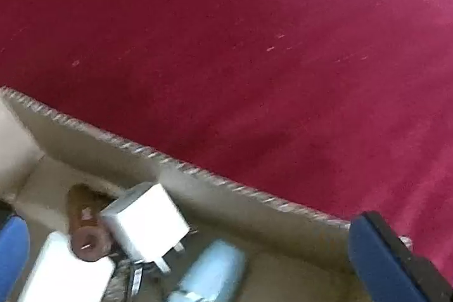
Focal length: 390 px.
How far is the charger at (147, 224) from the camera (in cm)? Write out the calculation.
Actual size ≈ 3.4 cm
Opposite edges: (125, 195), (168, 252)
Size in pixels = sqrt((168 - 125)^2 + (252 - 195)^2) = 71 px
Depth = focal length * actual size / size in pixels = 390 * 3.4 / 71 = 18.7 cm
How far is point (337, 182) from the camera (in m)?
0.216
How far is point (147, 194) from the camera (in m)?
0.180
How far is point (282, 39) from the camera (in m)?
0.276
